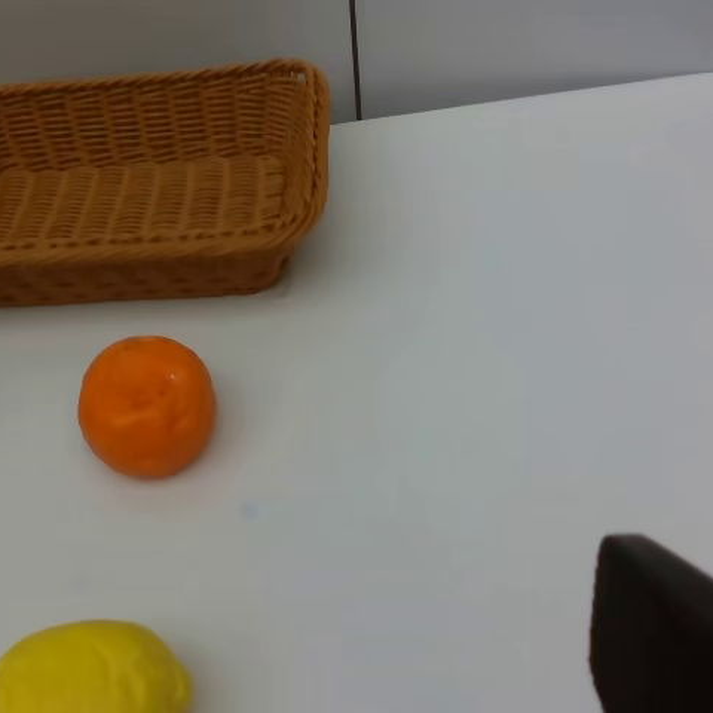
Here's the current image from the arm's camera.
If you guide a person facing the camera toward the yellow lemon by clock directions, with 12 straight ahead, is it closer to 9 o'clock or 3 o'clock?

3 o'clock.

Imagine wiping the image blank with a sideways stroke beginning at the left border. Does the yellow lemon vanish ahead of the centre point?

Yes.

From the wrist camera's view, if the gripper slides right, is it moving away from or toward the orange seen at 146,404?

Away from.

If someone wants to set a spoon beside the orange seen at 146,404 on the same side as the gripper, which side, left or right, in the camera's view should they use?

Right.

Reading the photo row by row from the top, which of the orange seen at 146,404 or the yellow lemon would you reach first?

The orange.

